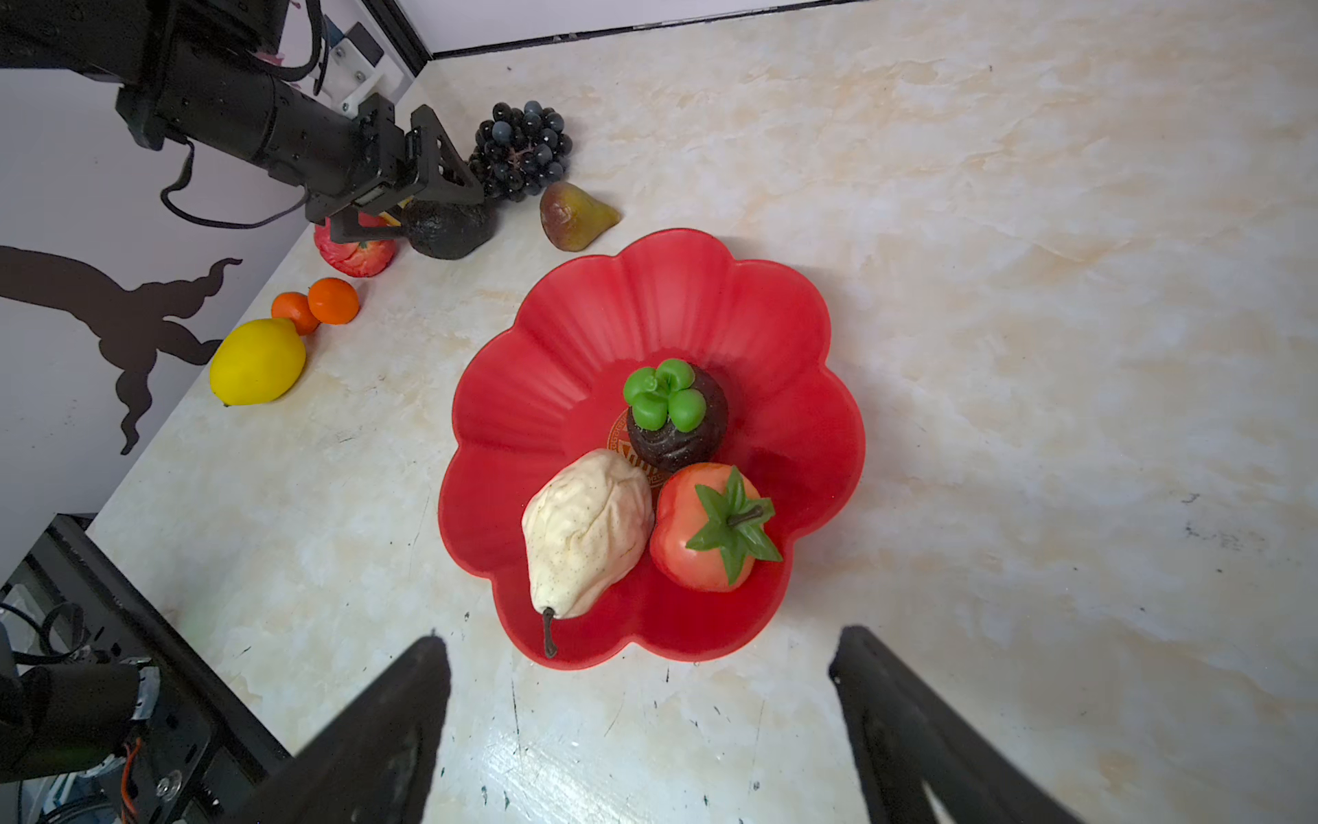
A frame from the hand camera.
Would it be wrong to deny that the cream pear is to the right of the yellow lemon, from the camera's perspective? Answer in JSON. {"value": "yes"}
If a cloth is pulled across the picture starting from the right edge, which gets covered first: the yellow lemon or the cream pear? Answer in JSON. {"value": "the cream pear"}
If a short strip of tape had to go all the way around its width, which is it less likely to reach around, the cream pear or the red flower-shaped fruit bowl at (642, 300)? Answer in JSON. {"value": "the red flower-shaped fruit bowl"}
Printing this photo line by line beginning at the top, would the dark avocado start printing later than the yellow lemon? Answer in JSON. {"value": "no"}
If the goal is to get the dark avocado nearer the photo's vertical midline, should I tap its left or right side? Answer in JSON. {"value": "left"}
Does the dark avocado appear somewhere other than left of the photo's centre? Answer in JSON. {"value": "no"}
